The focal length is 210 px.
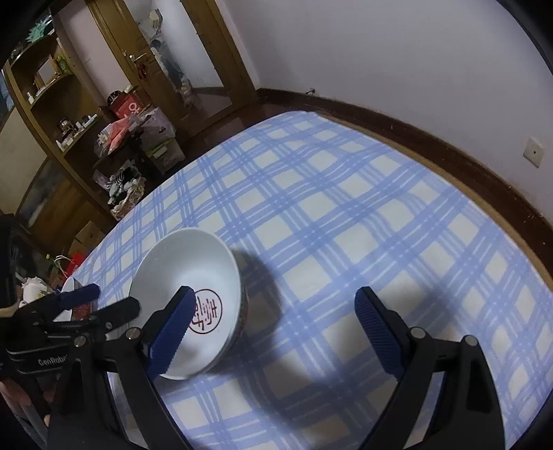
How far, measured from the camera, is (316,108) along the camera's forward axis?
1.269m

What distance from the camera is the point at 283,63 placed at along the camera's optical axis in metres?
1.176

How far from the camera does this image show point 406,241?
0.154m

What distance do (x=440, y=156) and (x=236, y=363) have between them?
1.014 meters

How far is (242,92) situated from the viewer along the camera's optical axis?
1640 millimetres

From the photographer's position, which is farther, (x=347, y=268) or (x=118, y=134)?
(x=118, y=134)

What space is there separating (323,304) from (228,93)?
1.982 metres

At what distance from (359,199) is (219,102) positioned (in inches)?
75.02

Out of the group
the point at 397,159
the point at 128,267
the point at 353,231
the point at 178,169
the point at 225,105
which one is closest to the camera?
the point at 353,231

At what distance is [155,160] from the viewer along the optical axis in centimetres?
124.9

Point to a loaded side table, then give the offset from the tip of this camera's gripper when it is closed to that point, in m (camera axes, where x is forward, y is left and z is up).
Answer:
(138, 131), offset (0.777, 0.757, 0.579)

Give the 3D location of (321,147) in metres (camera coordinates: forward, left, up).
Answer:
(0.263, -0.061, 0.109)

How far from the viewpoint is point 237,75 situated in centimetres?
150.7

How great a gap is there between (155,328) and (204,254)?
10.0cm

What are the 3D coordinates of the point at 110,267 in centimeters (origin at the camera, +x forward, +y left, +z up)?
(26.6, 26.8, -6.0)

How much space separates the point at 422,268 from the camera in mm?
136

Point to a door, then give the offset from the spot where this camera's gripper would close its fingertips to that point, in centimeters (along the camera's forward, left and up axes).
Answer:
(207,52), offset (110.5, 56.1, 150.4)

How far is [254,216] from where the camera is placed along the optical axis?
8.51 inches

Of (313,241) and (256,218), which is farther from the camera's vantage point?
(256,218)
